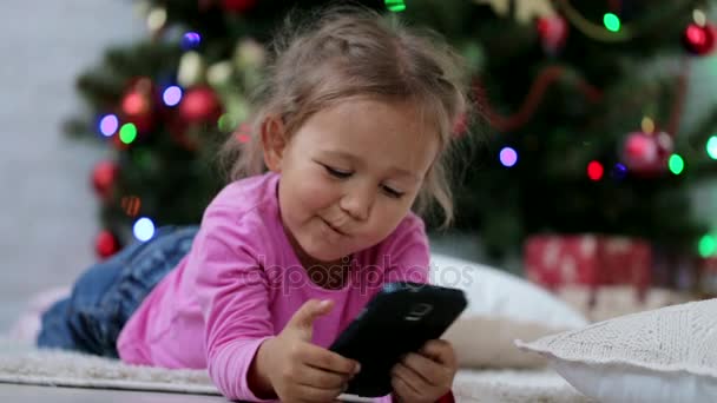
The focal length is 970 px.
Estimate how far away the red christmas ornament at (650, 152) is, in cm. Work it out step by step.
Edge pixels: (622, 151), (671, 151)
Physical size ≈ 11.7 cm
Apparent size = 671 - 622 = 49 px
Distance from the camera = focal length * physical size / apparent size = 970 * 11.7 / 49 = 231.6 cm
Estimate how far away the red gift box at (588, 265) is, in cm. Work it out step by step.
Edge pixels: (525, 262), (651, 262)
Physical size ≈ 30.4 cm
Apparent size = 651 - 525 = 126 px
Distance from the camera = focal length * physical size / apparent size = 970 * 30.4 / 126 = 234.0 cm
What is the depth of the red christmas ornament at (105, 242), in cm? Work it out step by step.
Edge pixels: (104, 229), (104, 259)
Physical size ≈ 7.8 cm
Apparent size = 259 - 229 = 30 px
Distance from the camera = focal length * physical size / apparent size = 970 * 7.8 / 30 = 252.2 cm
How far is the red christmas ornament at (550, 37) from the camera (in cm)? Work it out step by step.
Edge pixels: (552, 15), (552, 54)
Physical size ≈ 9.3 cm
Apparent size = 54 - 15 = 39 px
Distance from the camera = focal length * physical size / apparent size = 970 * 9.3 / 39 = 231.3 cm
